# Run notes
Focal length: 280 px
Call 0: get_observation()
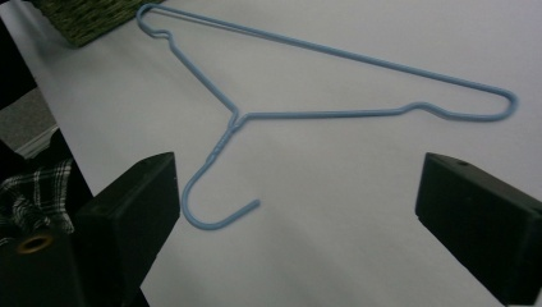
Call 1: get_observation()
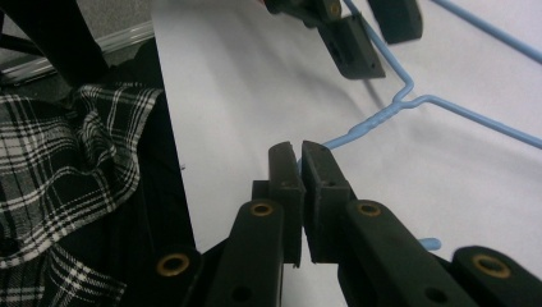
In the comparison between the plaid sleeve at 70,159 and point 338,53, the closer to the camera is point 338,53.
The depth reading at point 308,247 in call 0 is nineteen centimetres.
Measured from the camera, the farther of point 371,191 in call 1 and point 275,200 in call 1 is point 371,191 in call 1.
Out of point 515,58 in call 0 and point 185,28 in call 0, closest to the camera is point 515,58 in call 0.
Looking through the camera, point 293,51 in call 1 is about twenty centimetres away.
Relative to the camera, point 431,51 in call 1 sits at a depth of nineteen centimetres.
